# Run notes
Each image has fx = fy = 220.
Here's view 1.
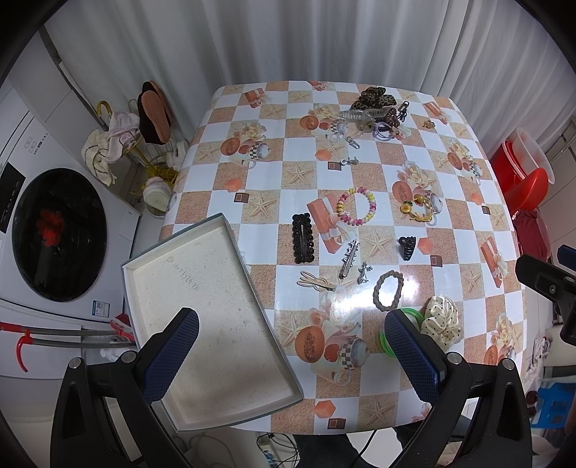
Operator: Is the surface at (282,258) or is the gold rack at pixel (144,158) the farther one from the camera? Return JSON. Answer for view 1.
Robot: {"value": "gold rack at pixel (144,158)"}
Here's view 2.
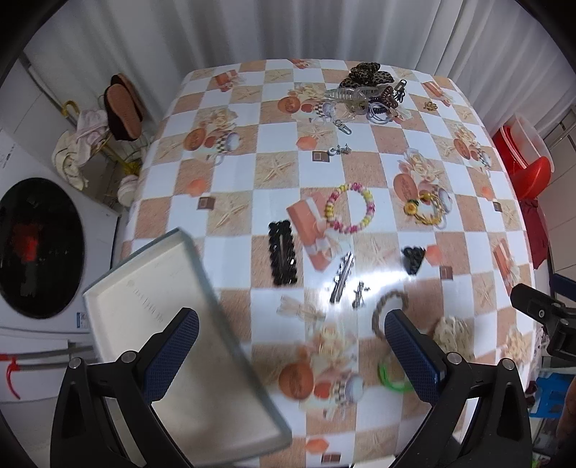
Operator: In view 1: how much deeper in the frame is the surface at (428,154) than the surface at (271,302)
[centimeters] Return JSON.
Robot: {"value_cm": 7.7}
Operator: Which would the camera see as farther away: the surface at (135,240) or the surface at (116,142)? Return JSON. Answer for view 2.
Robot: {"value": "surface at (116,142)"}
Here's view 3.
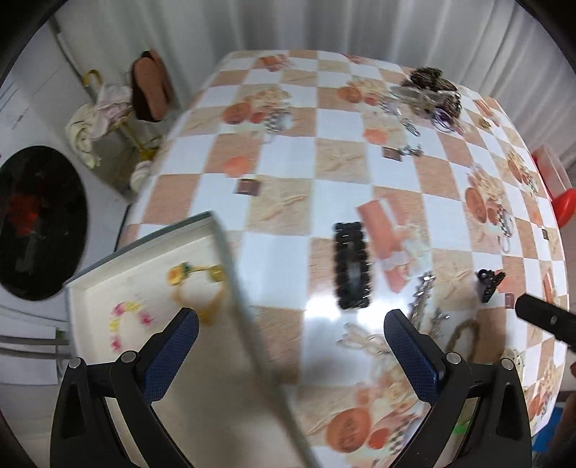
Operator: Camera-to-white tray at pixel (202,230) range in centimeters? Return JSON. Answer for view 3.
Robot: {"value_cm": 18.1}
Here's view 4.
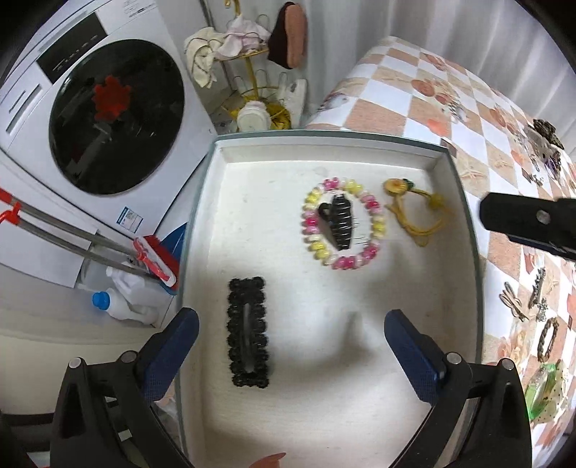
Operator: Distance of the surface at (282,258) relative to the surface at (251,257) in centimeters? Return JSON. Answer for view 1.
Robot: {"value_cm": 4.7}
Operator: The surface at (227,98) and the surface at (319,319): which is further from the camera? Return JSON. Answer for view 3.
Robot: {"value": "surface at (227,98)"}
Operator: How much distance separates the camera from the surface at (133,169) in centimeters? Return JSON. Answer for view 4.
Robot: {"value_cm": 55.5}
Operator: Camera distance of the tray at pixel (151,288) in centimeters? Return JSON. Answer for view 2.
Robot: {"value_cm": 25.0}
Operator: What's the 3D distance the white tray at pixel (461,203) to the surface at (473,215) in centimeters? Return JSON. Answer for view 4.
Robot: {"value_cm": 5.6}
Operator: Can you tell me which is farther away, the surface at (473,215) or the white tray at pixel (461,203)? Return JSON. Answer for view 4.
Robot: {"value": "surface at (473,215)"}
